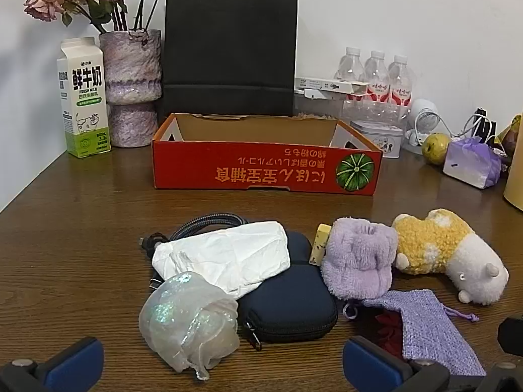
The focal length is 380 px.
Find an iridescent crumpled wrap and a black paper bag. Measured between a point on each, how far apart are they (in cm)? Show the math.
Iridescent crumpled wrap: at (188, 322), depth ~ 21.7 cm
Black paper bag: at (231, 51), depth ~ 64.8 cm
Difference in the image plane ~ 42.0 cm
Depth difference = 64.8 - 21.7 = 43.1 cm
Straight-line distance = sqrt(difference in the image plane**2 + depth difference**2) = sqrt(42.0**2 + 43.1**2) = 60.2 cm
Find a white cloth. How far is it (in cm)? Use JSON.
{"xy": [226, 254], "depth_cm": 30.8}
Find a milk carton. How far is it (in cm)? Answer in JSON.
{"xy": [85, 106], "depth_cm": 64.0}
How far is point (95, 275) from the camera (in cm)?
34.5
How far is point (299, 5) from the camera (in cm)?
69.5
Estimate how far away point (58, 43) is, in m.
0.705
